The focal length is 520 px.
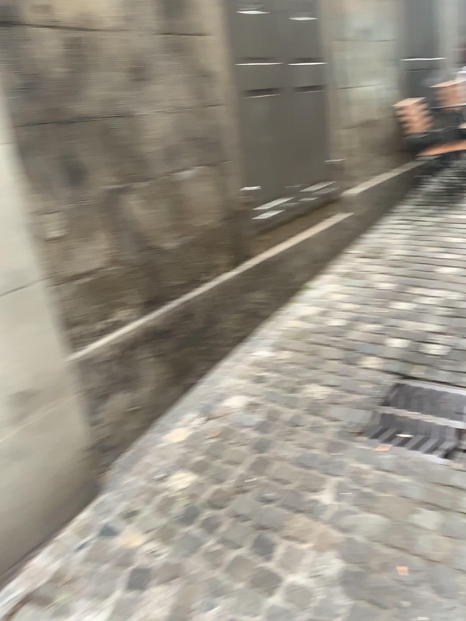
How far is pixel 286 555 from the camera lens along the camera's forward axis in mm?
1688

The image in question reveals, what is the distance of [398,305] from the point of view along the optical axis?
3.10m

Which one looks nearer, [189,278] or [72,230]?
[72,230]

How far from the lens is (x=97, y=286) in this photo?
2.15 metres

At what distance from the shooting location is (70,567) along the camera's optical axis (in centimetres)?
179

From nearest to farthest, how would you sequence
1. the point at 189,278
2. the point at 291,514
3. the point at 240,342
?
the point at 291,514, the point at 189,278, the point at 240,342

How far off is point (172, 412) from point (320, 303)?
1.26 m

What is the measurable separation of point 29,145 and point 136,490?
1.39 meters

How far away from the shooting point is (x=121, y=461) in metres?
2.26

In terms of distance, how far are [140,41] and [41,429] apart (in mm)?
1658

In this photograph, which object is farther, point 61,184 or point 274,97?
point 274,97

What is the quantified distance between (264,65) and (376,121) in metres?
1.84

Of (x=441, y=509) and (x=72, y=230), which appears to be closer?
(x=441, y=509)

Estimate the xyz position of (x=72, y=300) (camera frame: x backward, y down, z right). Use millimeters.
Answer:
(-2035, -11, -627)

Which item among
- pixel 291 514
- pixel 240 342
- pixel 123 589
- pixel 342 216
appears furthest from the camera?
pixel 342 216

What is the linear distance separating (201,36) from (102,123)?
0.82 metres

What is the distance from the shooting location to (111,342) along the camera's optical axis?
2230 mm

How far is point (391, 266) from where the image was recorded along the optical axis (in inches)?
143

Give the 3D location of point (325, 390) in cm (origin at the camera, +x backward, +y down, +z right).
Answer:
(-248, 42, 45)

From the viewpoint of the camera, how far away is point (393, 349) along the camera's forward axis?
8.85 feet

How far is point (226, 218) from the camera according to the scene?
2848 millimetres

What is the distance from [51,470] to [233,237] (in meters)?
1.56

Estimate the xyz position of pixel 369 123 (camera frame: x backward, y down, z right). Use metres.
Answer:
(-4.38, -1.53, 1.16)
